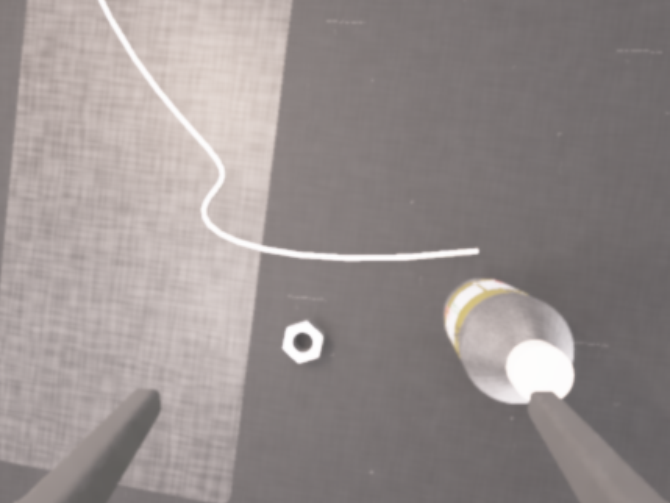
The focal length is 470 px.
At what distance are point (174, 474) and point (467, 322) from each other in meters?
0.336

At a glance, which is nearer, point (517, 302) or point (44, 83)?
point (517, 302)

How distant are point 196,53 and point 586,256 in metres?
0.397

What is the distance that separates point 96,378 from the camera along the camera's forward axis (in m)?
0.465

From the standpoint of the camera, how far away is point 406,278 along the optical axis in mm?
419

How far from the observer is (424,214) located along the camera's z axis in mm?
415

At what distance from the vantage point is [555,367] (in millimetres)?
236

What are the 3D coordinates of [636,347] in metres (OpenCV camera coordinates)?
(0.261, 0.083, 0.394)

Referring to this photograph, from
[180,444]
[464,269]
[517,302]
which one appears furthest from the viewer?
[180,444]

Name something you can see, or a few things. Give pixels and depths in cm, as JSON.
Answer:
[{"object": "nut", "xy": [302, 352], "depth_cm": 42.3}, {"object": "bottle", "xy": [508, 341], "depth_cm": 26.3}]

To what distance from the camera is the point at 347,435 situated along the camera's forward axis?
16.99 inches

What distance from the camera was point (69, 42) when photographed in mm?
456

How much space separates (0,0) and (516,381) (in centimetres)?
56.9

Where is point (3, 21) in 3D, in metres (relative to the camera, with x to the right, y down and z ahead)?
(-0.321, -0.224, 0.465)

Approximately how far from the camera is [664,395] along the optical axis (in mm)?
392

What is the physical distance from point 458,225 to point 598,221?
119 millimetres

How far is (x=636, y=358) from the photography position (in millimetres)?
394

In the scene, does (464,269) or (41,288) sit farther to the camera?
(41,288)
